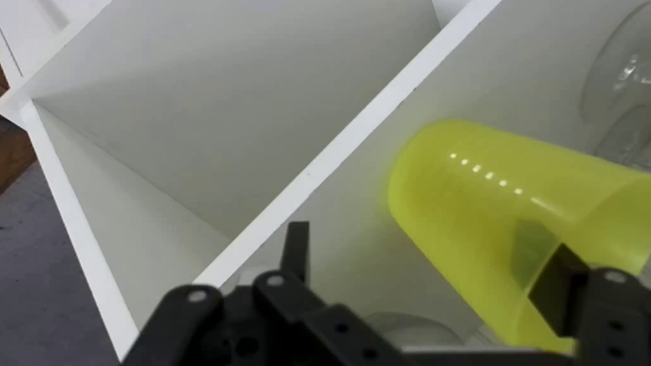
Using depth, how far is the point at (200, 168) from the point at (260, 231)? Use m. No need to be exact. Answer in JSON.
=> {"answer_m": 0.29}
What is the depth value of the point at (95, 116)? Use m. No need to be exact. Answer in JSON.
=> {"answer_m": 0.38}
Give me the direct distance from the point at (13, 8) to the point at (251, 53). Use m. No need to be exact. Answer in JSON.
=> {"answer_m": 0.25}
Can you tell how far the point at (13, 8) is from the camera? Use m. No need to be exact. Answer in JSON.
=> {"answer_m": 0.46}
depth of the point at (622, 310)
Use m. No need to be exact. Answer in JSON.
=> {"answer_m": 0.10}
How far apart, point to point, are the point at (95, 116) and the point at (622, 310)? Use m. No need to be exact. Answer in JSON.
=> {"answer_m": 0.39}
